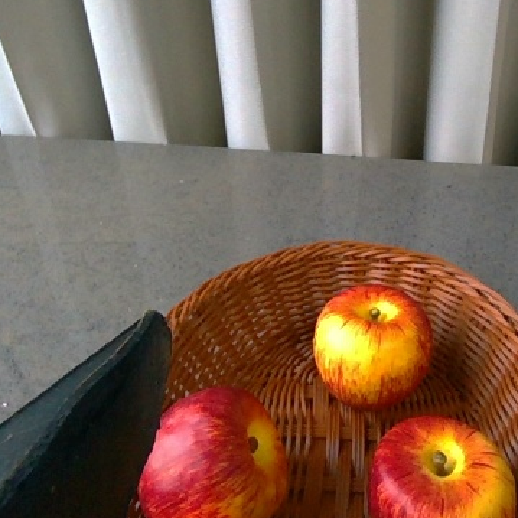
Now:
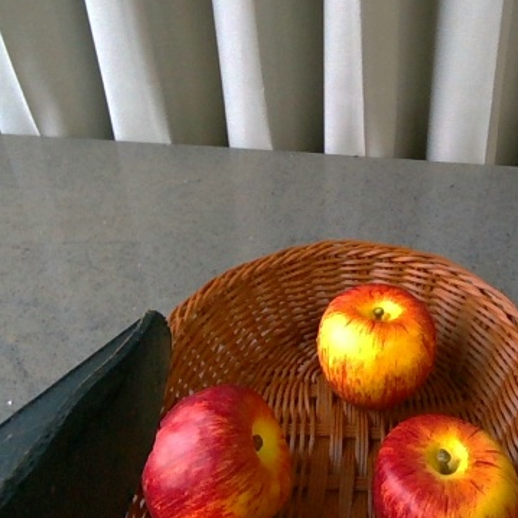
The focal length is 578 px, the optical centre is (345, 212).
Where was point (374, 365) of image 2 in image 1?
[370, 366]
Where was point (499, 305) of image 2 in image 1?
[496, 305]
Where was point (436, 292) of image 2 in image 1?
[432, 292]
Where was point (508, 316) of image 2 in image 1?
[505, 317]
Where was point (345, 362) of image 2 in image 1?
[341, 364]
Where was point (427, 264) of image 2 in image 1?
[424, 265]
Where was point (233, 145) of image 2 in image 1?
[230, 145]
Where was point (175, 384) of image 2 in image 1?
[170, 386]
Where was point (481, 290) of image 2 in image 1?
[477, 291]
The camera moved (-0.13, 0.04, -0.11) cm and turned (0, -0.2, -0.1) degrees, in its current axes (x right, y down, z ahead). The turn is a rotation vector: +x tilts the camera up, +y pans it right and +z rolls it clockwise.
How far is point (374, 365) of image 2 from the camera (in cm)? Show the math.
Match in image 1: (370, 366)
Lens distortion: small
With the camera's turn undone = (370, 366) rotated by (0, 0.2, 0.1) degrees = (372, 366)
Disparity in x = 372 - 374 = -2 px, too small to triangulate
Depth by eye: about 33.1 cm
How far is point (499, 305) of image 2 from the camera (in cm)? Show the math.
Match in image 1: (496, 305)
Lens distortion: small
With the camera's turn undone = (496, 305) rotated by (0, 0.2, 0.1) degrees = (498, 305)
Disparity in x = 498 - 499 = -1 px, too small to triangulate
Depth by eye: about 36.3 cm
